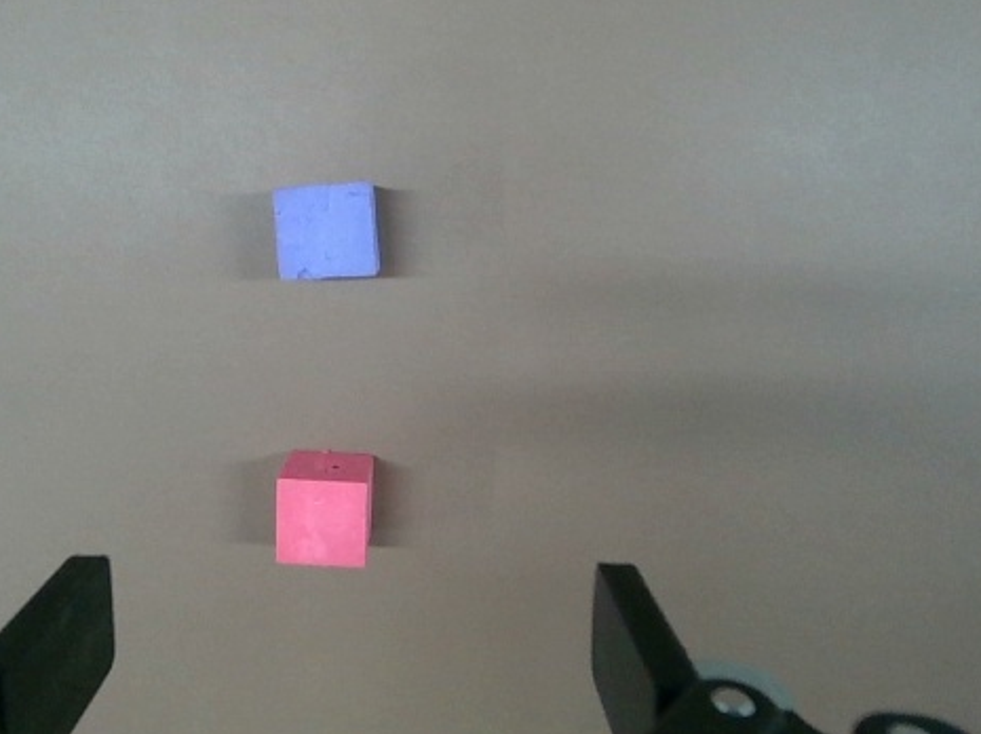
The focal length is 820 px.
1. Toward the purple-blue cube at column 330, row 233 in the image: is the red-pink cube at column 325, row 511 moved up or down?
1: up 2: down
1
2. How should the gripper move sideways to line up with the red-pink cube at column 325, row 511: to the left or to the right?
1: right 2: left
2
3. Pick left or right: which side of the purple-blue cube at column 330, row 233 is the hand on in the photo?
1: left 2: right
2
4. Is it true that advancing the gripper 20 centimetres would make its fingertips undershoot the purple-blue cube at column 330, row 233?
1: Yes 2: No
1
